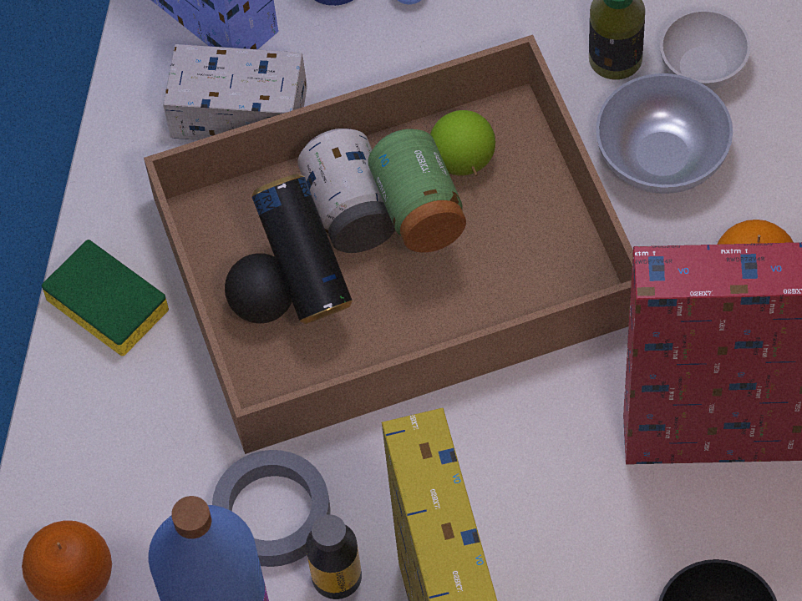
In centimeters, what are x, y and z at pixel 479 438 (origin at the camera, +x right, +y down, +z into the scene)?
(7.3, 12.9, 237.3)

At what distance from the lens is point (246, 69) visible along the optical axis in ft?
8.260

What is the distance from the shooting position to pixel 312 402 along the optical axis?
2336 millimetres

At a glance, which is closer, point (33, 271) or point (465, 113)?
point (465, 113)

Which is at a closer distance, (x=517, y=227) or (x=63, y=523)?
(x=63, y=523)

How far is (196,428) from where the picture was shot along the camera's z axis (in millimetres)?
2392

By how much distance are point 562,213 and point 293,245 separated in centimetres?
28.5

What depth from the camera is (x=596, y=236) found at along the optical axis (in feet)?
8.108

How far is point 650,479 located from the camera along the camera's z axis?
2344mm

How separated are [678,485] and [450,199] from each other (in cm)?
33.8

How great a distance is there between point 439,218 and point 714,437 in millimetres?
324

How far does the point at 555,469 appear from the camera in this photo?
2353mm

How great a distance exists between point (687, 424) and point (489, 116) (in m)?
0.431

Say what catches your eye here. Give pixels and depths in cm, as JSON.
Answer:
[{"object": "bottle", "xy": [205, 556], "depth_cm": 202.8}, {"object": "jar", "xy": [417, 190], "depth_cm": 236.7}]

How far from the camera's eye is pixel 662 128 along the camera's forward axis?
99.49 inches

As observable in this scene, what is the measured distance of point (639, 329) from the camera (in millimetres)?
2128

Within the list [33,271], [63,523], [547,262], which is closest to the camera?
[63,523]

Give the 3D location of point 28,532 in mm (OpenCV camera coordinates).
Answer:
(-342, 214, 2348)
